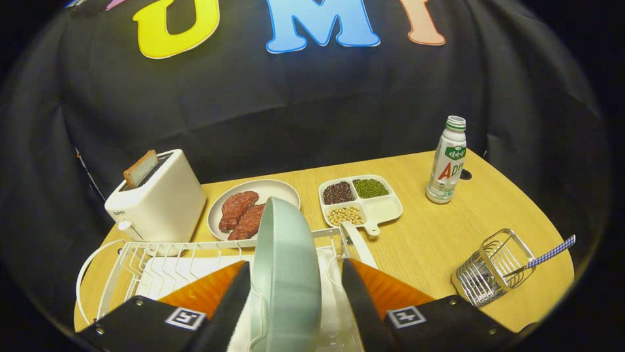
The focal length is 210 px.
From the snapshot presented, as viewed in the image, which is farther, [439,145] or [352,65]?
[352,65]

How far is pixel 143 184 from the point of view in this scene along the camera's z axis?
0.967 feet

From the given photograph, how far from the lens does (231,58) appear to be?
47.8cm

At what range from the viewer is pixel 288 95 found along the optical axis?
568 mm

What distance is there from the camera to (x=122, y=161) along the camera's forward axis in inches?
21.01

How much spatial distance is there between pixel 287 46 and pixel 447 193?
1.918 ft

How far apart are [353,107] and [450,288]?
1.938 feet

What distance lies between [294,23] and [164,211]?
0.629 meters

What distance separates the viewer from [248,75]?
515 mm

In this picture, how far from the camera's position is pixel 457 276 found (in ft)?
0.740

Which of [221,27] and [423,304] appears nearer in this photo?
[423,304]

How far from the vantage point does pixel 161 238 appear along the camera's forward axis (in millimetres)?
296

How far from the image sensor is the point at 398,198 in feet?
1.463

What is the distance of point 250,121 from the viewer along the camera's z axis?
0.584 metres

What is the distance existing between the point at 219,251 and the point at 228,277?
27.7 cm

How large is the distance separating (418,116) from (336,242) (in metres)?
0.598

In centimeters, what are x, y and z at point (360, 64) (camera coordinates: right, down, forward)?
(15.0, -38.7, 55.3)

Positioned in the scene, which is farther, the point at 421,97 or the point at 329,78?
the point at 421,97

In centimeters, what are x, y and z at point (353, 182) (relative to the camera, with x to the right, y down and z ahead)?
(9.4, 1.7, 48.7)

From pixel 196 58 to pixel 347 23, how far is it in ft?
1.507

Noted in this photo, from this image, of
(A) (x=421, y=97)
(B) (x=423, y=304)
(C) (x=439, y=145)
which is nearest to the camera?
(B) (x=423, y=304)

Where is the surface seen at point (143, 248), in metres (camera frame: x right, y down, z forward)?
(-0.342, 0.169, 0.310)

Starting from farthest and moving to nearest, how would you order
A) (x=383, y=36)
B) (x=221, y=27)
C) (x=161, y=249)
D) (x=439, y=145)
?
(x=383, y=36)
(x=221, y=27)
(x=439, y=145)
(x=161, y=249)
